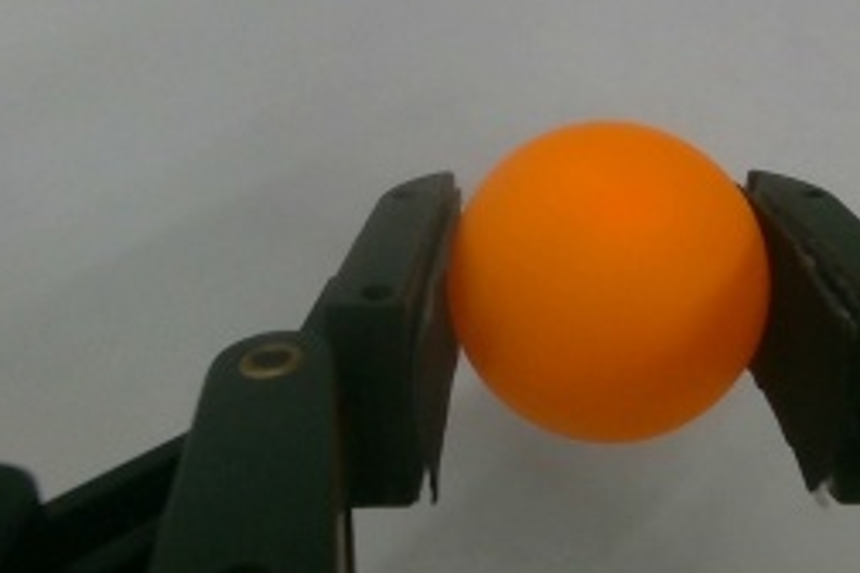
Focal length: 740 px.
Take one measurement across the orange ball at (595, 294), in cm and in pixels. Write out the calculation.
True size ~ 3.4 cm
Endpoints: (496, 393), (718, 172)
Size in the image = sqrt((718 - 496)**2 + (393 - 172)**2) = 313 px
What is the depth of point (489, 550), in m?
0.136
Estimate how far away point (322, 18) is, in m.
0.181
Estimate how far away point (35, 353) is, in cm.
13.8
